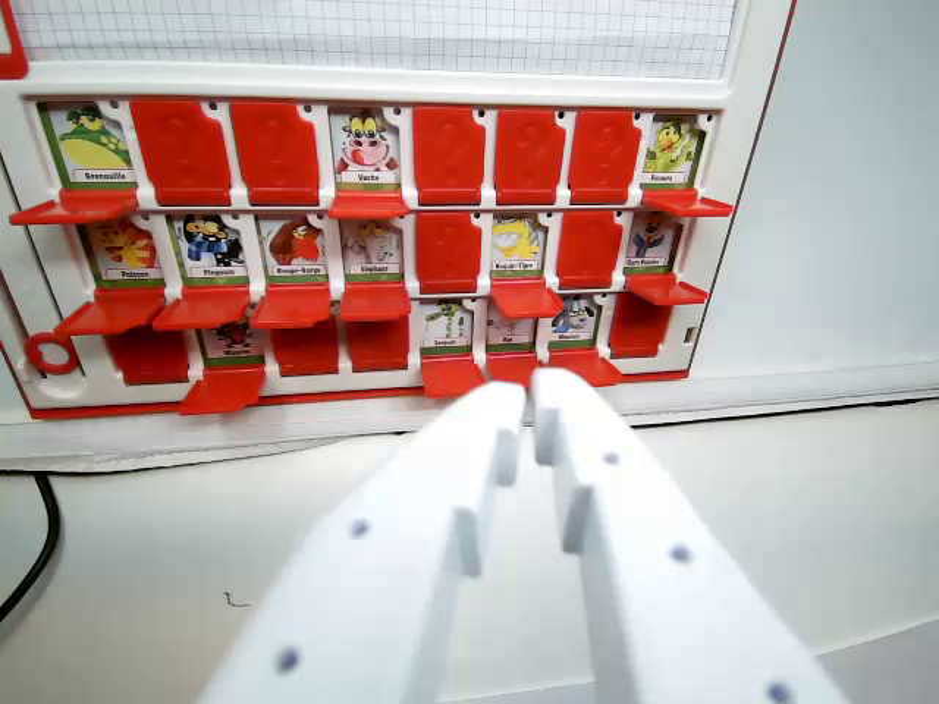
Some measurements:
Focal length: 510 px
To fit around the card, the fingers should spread 2.4 cm.
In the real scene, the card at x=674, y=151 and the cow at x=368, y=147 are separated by 12.8 cm, point to point.
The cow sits 19.4 cm from the camera.
